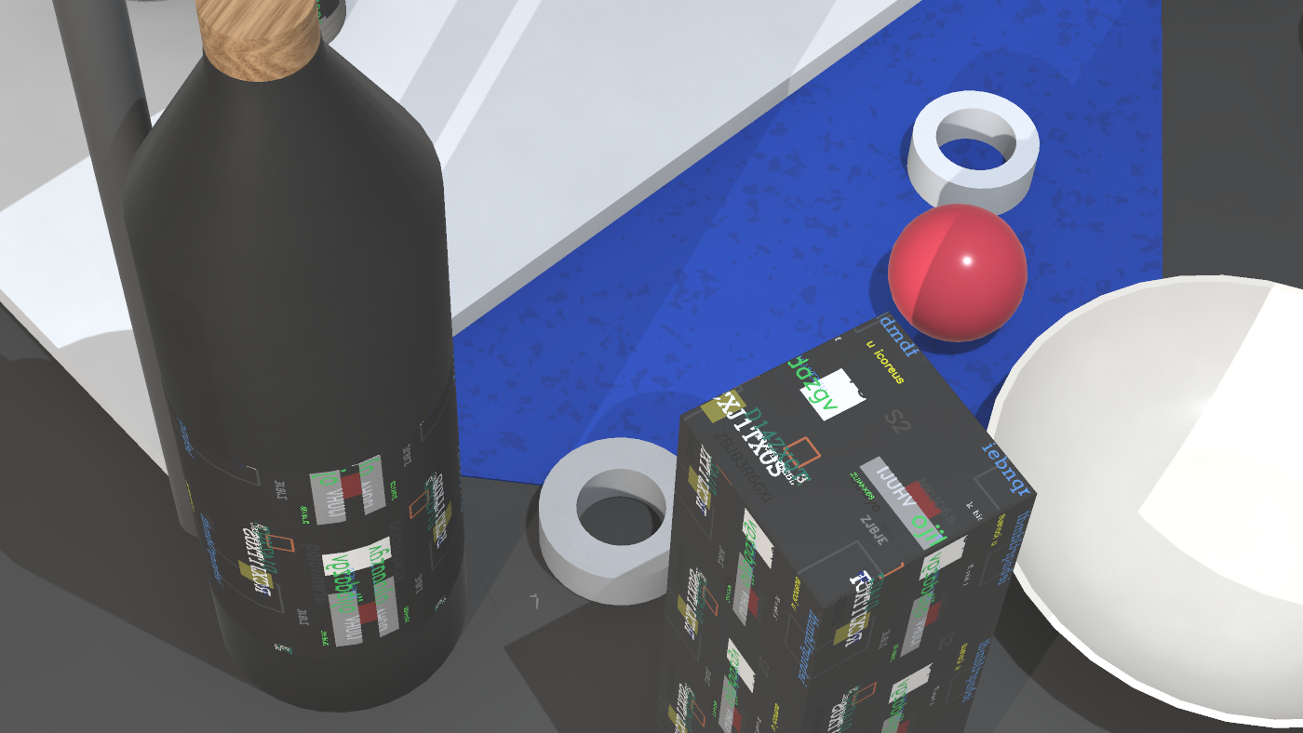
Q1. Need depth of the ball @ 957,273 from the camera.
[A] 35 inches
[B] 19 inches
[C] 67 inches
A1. [A]

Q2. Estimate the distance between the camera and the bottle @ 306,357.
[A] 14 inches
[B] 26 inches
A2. [B]

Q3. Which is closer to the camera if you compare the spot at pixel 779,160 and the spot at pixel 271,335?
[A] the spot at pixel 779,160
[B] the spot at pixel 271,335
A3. [B]

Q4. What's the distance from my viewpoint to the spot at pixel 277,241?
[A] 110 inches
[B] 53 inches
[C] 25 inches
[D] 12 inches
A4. [C]

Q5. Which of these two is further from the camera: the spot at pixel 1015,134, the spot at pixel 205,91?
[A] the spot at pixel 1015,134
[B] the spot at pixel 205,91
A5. [A]

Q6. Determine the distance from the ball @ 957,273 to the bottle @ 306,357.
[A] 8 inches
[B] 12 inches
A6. [B]

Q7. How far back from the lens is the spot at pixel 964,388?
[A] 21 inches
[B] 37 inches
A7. [B]

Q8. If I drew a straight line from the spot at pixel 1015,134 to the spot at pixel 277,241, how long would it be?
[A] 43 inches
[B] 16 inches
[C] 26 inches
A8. [B]

